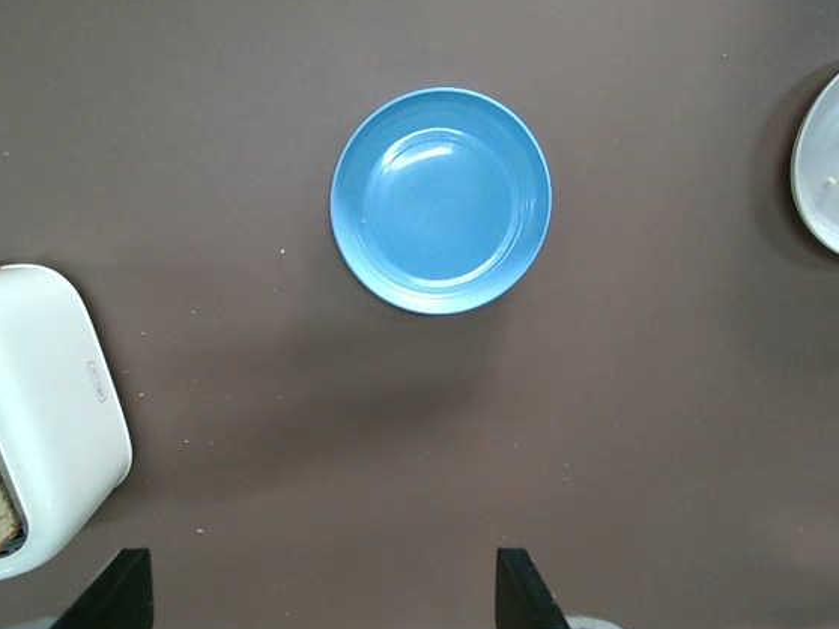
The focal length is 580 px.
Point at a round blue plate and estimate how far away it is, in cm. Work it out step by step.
Pixel: (442, 184)
Edge pixels: (361, 280), (521, 121)
Span in pixels = √((521 - 361)² + (280 - 121)²) = 226 px
Physical span ≈ 19.7 cm
Distance = focal length × physical span / span in pixels = 580 × 19.7 / 226 = 50.6 cm
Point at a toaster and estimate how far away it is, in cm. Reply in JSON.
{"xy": [2, 330], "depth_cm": 41.3}
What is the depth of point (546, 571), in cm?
63.9
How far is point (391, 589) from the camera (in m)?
0.637
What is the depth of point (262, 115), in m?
0.518
